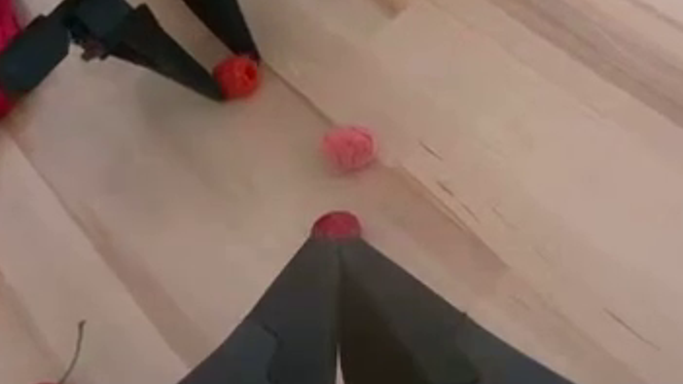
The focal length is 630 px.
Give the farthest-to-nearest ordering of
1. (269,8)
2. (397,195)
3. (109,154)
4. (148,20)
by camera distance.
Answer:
1. (269,8)
2. (109,154)
3. (397,195)
4. (148,20)

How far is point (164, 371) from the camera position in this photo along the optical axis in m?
0.298

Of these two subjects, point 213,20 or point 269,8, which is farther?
point 269,8

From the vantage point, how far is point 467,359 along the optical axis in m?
0.067

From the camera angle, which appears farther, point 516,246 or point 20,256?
point 20,256

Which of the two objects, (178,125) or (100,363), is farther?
(178,125)

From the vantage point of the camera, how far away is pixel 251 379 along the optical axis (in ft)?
0.201

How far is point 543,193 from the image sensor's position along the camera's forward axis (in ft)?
1.032

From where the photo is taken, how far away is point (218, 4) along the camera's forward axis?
0.330 meters

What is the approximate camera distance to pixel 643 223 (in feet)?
0.999

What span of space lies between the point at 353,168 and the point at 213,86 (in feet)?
0.293

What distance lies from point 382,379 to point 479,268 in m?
0.232

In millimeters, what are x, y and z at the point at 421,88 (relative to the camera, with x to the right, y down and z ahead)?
(42, -56, 345)

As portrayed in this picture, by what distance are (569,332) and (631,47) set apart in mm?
156

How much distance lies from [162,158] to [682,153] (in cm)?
26.3

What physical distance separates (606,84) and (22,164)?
1.064 feet

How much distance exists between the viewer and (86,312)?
12.33 inches

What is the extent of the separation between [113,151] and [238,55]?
0.089 metres

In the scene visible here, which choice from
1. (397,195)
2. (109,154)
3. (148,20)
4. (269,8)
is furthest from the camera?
(269,8)

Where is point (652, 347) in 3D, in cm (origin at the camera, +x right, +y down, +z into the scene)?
(13.0, 6.5, 28.3)

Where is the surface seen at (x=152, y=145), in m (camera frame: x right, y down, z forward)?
(-0.107, -0.026, 0.348)

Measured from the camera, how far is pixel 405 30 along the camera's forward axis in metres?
0.361

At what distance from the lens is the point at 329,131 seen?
340 millimetres
